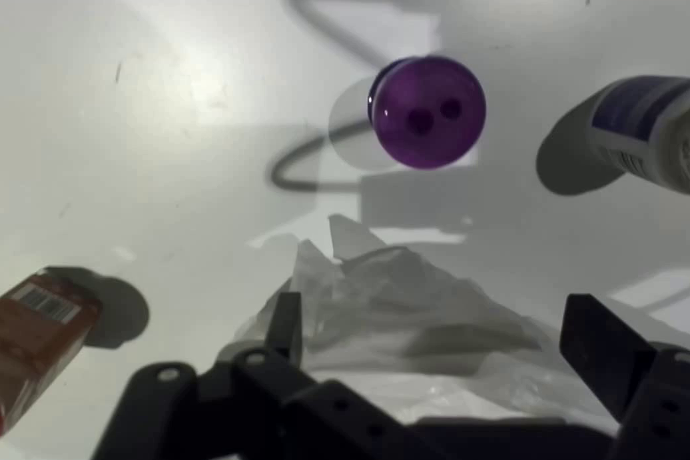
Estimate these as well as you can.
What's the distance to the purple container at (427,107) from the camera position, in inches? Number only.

7.5

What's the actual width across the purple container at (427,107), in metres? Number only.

0.047

